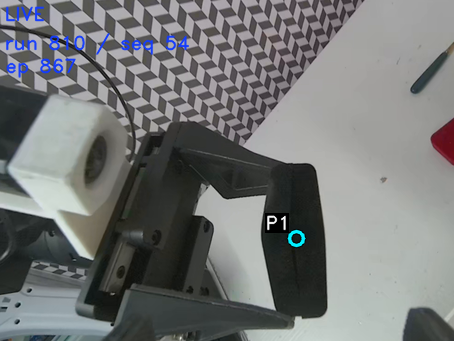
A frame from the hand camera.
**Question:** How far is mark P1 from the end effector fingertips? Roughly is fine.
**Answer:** 5 cm

